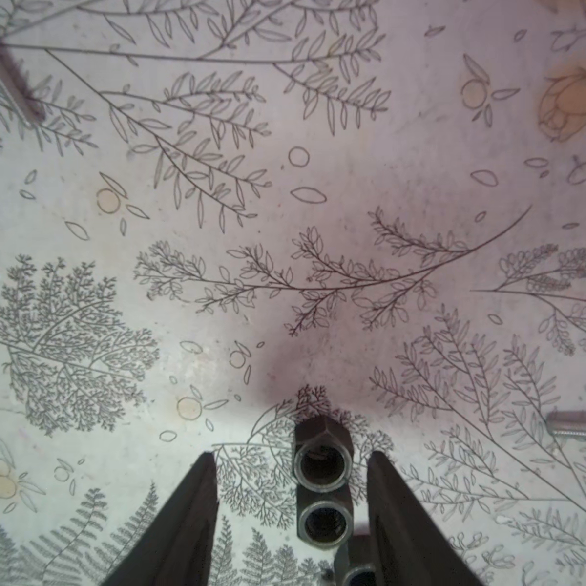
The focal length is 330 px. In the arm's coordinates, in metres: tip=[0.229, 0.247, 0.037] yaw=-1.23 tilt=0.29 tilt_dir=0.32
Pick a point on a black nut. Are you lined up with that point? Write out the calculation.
Black nut: pixel (322, 438)
Where the gripper would land: (293, 428)
Error right in the picture ~ 0.009 m
Error up in the picture ~ 0.000 m
Picture right, in the arm's axes = (cos(yaw), sin(yaw)) = (cos(-1.23), sin(-1.23)) = (0.334, -0.942)
Picture up, in the arm's axes = (-sin(yaw), cos(yaw)) = (0.942, 0.334)
Move = error right * picture right + error up * picture up = 0.009 * (0.334, -0.942) + 0.000 * (0.942, 0.334) = (0.003, -0.008) m
Goal = tip + move = (0.229, 0.247) + (0.003, -0.008) = (0.232, 0.239) m
Length of the move = sqrt(0.003**2 + (-0.008)**2) = 0.009 m
Lined up (within 0.02 m)? 0.009 < 0.02, so yes
